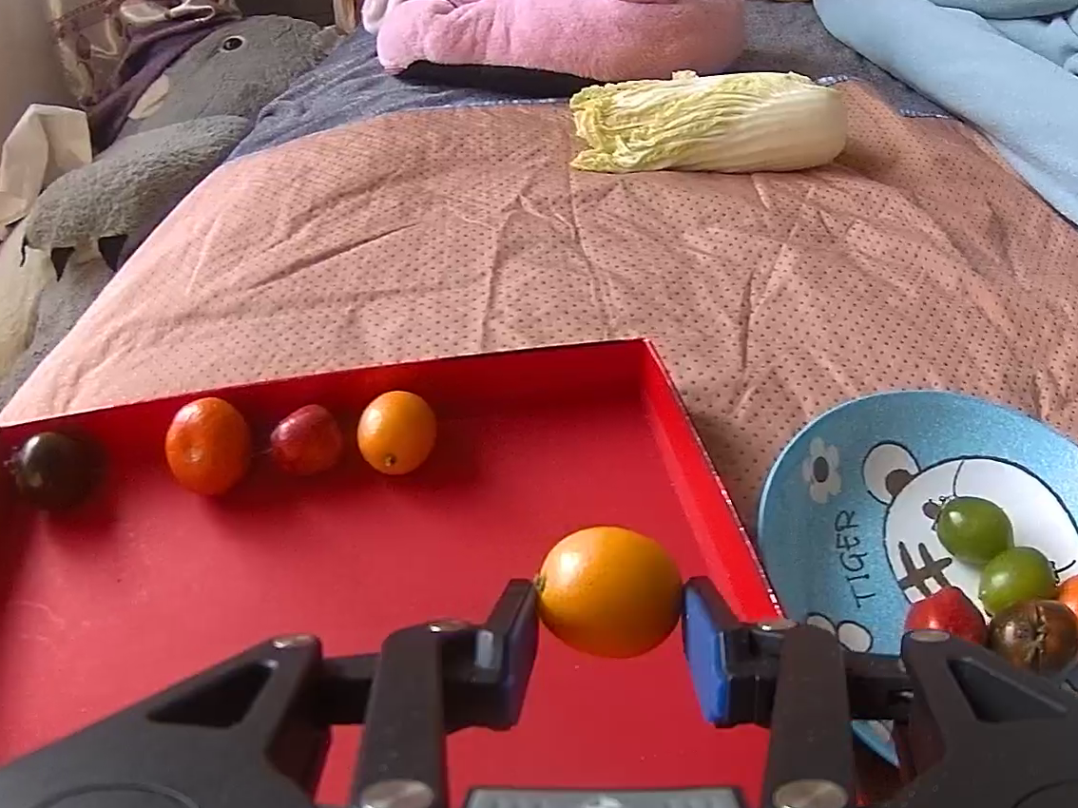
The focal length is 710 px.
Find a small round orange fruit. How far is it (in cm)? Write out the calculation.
Location: (606, 586)
Opposite edges: (538, 592), (681, 592)
Size in pixels = 681 - 538 = 143 px
Actual size: about 3.0 cm
Distance = focal length * actual size / size in pixels = 710 * 3.0 / 143 = 14.9 cm
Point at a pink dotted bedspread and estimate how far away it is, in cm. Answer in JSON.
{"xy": [443, 231], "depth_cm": 43.3}
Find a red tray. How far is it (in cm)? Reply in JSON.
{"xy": [48, 621], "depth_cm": 22.0}
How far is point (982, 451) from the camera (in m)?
0.313
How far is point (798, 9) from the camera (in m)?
1.018
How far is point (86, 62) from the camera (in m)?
1.047
